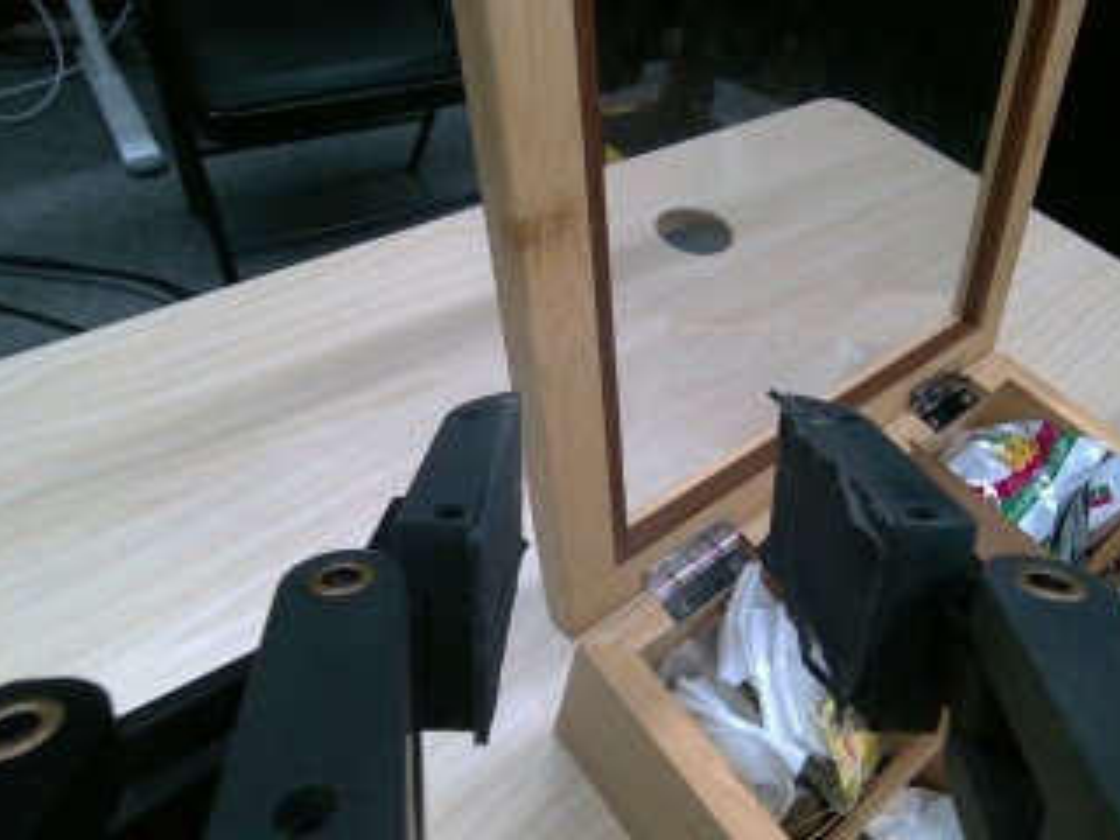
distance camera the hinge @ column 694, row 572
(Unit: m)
0.234 metres

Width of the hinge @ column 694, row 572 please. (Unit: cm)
1.7 centimetres

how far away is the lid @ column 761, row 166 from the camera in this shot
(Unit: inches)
7.7 inches

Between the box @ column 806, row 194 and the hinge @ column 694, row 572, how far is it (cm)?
11.6 centimetres

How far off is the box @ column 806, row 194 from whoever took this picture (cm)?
21.4 centimetres

